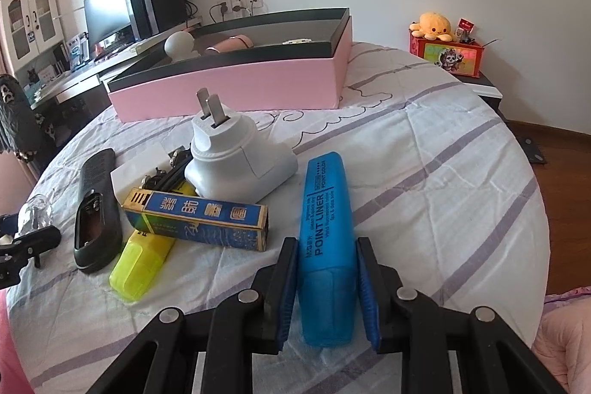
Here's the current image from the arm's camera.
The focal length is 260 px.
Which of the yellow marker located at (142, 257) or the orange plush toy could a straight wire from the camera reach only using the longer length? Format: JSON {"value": "the orange plush toy"}
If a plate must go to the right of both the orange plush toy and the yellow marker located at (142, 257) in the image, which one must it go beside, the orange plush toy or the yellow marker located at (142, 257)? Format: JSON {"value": "the orange plush toy"}
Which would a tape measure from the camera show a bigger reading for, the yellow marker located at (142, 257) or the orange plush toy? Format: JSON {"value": "the orange plush toy"}
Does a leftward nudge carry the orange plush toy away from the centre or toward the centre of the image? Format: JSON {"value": "toward the centre"}
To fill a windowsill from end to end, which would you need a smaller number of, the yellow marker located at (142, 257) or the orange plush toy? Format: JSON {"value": "the orange plush toy"}
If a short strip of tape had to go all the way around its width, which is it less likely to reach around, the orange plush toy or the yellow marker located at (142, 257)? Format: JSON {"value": "the orange plush toy"}
